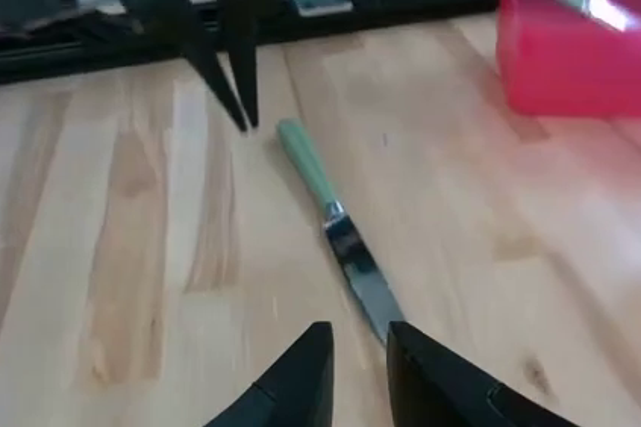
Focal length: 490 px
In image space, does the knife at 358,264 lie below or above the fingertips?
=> Above.
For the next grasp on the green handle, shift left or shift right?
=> Left.
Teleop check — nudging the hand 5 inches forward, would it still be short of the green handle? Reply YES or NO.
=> YES.
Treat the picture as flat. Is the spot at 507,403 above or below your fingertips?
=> Below.
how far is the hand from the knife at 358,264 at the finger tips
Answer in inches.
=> 6.5 inches.
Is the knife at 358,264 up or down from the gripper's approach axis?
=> Down.
